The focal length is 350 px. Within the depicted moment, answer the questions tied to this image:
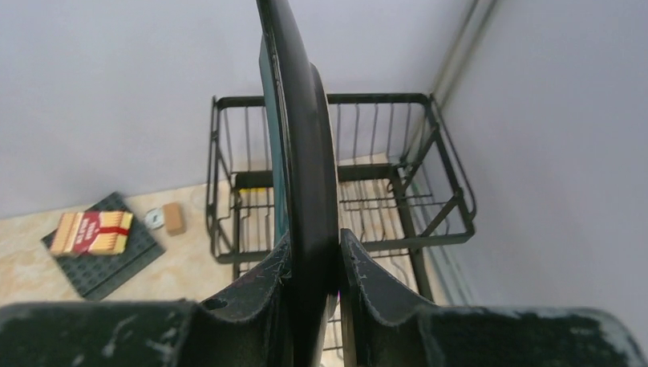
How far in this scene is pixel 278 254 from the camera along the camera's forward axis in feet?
0.35

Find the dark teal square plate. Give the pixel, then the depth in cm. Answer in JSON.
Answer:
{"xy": [302, 151], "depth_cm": 9.0}

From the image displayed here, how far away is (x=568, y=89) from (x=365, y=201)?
13.99 inches

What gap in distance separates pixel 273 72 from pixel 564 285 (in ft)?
1.52

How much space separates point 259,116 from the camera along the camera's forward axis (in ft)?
1.78

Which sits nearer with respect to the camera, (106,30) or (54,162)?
(106,30)

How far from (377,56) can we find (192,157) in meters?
0.34

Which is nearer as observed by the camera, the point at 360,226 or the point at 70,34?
the point at 70,34

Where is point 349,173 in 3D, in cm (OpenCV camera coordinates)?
(4.6, -1.7, 63.0)

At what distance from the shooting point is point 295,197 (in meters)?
0.09

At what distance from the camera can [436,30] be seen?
486 mm

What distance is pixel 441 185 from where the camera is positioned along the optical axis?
650 millimetres

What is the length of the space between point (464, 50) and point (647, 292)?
0.36 metres

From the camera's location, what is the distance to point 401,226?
60.7 cm

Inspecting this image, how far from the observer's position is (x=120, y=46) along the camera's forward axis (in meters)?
0.40

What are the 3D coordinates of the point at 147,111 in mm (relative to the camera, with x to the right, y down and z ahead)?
(-243, -99, 481)

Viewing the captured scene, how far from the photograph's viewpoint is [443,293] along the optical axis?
0.59 metres

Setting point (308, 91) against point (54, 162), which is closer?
point (308, 91)
